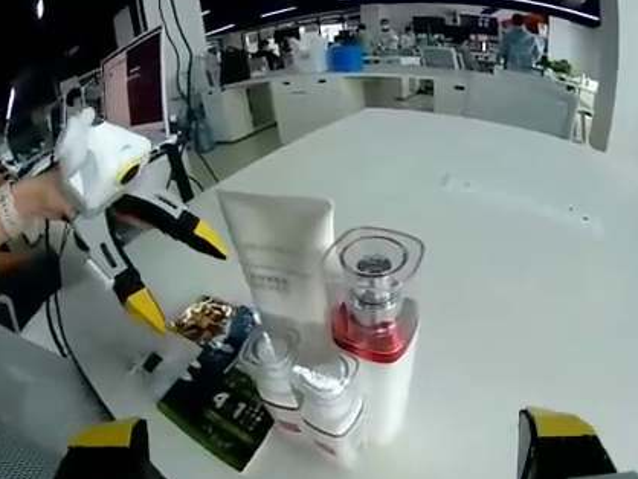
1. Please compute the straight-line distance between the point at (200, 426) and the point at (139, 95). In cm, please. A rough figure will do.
64 centimeters
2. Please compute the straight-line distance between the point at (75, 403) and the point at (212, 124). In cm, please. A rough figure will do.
363 centimeters
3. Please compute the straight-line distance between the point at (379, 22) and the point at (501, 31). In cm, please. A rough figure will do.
190 centimeters
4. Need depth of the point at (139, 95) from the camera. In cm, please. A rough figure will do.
56 centimeters
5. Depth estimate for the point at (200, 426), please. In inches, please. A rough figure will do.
9 inches
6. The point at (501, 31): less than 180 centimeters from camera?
nope
